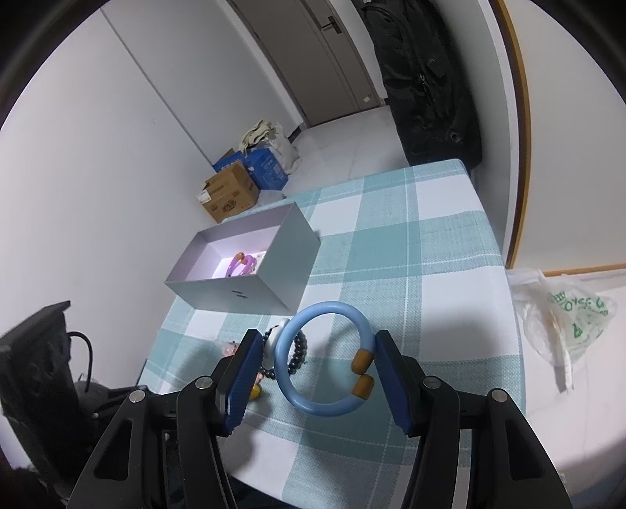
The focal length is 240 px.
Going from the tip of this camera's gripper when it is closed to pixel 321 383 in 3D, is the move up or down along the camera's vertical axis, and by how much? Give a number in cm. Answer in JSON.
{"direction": "down", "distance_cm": 4.8}

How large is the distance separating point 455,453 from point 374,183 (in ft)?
1.057

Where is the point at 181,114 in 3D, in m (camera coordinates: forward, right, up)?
(1.043, -0.825, 0.945)

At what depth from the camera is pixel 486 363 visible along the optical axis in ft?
0.397

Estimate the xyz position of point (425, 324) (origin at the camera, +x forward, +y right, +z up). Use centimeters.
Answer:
(16.1, 7.8, -3.8)

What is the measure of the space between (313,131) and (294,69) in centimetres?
73.6

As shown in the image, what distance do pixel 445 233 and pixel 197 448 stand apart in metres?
0.233

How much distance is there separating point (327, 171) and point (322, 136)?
2.593 ft

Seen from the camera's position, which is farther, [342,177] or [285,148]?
[285,148]

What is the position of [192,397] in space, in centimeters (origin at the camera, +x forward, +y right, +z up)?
(6.4, -4.2, -4.2)

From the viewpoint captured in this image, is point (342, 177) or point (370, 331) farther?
point (342, 177)

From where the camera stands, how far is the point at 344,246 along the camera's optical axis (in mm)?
258

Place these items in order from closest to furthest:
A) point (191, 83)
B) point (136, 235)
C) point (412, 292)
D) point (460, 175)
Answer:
point (412, 292)
point (460, 175)
point (136, 235)
point (191, 83)

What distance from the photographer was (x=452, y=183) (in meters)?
0.239

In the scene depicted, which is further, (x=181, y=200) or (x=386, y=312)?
(x=181, y=200)

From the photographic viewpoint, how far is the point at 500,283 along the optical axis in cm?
14.7

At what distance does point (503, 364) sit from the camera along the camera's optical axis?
0.113 metres

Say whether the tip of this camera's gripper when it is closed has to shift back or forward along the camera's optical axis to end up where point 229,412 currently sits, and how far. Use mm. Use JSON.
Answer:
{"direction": "back", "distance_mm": 64}

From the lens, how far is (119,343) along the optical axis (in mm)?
755

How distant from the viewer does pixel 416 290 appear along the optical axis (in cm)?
18.3

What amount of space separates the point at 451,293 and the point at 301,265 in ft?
0.469

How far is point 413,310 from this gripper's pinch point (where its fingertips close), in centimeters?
8.4

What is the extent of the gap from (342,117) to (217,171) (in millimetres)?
1515

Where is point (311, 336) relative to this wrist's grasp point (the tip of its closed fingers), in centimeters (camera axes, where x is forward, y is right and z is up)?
(7.2, -0.7, -1.9)

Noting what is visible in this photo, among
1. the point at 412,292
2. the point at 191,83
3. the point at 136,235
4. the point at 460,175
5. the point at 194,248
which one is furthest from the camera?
the point at 191,83

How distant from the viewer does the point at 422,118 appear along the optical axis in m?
0.342

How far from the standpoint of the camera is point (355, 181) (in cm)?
33.6
